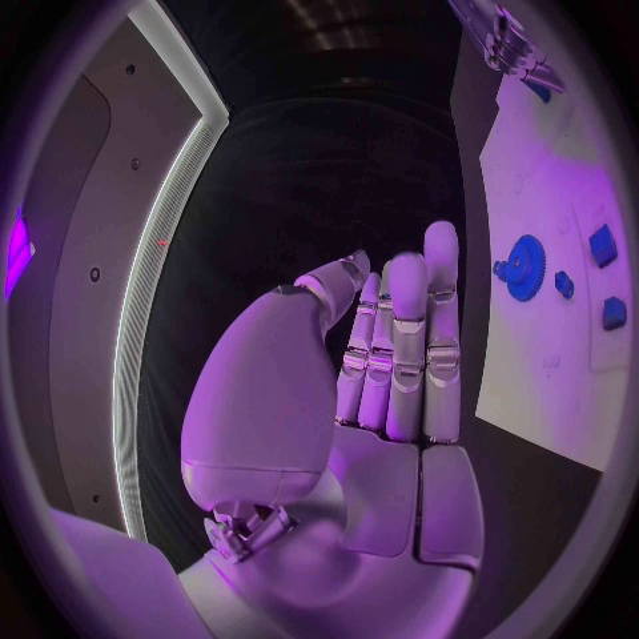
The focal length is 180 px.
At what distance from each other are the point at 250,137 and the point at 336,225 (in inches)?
37.22

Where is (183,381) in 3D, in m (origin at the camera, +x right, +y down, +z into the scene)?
(-0.811, 0.283, 0.855)

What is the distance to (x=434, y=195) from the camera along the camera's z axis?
53.7 cm

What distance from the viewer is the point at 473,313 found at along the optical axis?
0.243m

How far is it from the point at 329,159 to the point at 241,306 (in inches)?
26.58

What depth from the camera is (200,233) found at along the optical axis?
956 mm

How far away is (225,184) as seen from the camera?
0.945 m

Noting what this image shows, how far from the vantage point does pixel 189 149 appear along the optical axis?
1014mm

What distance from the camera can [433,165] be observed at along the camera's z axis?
21.43 inches

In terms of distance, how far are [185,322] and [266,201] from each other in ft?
2.380

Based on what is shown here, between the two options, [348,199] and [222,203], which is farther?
[222,203]

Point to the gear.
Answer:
[522,260]

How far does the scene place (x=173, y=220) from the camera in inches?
43.21

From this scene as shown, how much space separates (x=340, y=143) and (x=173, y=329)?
128.4 cm

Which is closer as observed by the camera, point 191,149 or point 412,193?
point 412,193

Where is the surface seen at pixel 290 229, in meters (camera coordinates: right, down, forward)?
(-0.131, -0.311, 0.725)

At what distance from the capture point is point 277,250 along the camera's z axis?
28.83 inches

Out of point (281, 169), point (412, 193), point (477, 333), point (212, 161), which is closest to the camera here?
point (477, 333)
